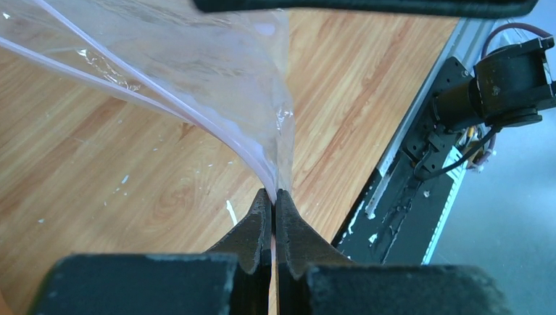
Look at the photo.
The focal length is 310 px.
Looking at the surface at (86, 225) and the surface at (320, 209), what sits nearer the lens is the surface at (86, 225).
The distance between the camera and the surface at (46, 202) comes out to 25.7 cm.
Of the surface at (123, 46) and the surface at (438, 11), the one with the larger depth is the surface at (123, 46).
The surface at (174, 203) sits 29.8 cm from the camera.
